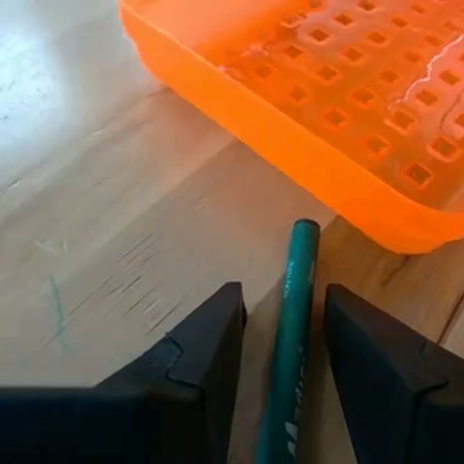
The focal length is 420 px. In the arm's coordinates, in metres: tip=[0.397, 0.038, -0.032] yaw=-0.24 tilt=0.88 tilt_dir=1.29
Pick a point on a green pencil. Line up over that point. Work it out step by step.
Green pencil: pixel (297, 309)
Where the gripper would land: (287, 308)
Error right in the picture: about 0.001 m
Error up in the picture: about -0.004 m
Picture right, in the arm's axes = (cos(yaw), sin(yaw)) = (cos(-0.24), sin(-0.24)) = (0.971, -0.238)
Picture up, in the arm's axes = (-sin(yaw), cos(yaw)) = (0.238, 0.971)
Move = error right * picture right + error up * picture up = 0.001 * (0.971, -0.238) + (-0.004) * (0.238, 0.971) = (0.000, -0.004) m
Target = tip + move = (0.397, 0.038) + (0.000, -0.004) = (0.397, 0.034) m
Distance to move = sqrt(0.000^2 + (-0.004)^2) = 0.004 m
Lined up already (within 0.02 m)? 0.004 < 0.02, so yes
